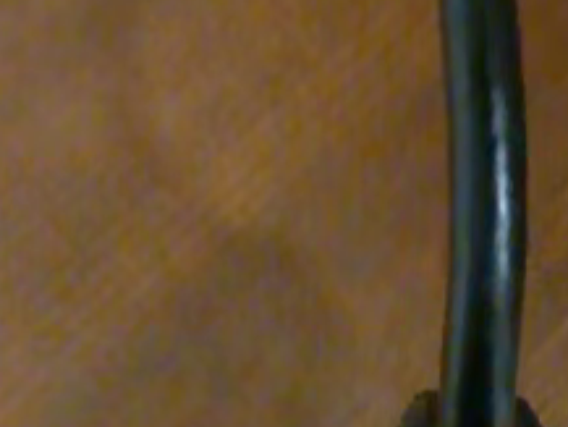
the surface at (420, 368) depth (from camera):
135 millimeters
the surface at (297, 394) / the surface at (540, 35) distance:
73 millimeters
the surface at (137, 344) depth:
145 millimeters
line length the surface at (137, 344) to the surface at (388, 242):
42 millimeters
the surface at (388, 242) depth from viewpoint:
140 millimeters
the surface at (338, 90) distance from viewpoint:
148 millimeters
